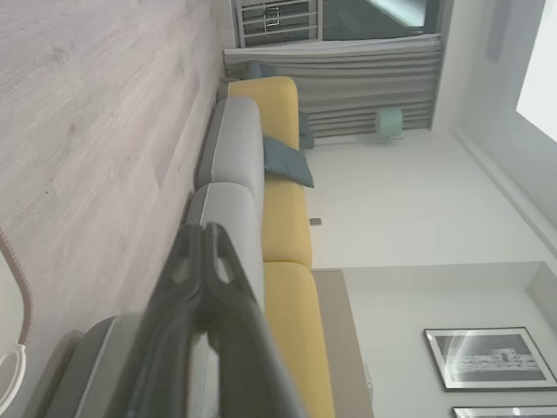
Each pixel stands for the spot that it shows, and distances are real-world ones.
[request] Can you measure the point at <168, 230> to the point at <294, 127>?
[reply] Best guess: 1.99 meters.
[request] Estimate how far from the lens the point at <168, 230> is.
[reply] Around 1.65 meters.
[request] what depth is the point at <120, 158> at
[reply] It's 1.14 meters away.
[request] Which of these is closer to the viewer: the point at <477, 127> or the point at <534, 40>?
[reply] The point at <534, 40> is the nearer one.
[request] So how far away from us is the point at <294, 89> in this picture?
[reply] It's 3.25 meters away.
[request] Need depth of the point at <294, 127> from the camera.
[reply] That's 3.36 meters.
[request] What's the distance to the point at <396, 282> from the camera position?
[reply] 3.06 meters, roughly.
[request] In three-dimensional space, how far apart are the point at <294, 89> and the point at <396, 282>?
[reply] Roughly 1.74 meters in a straight line.
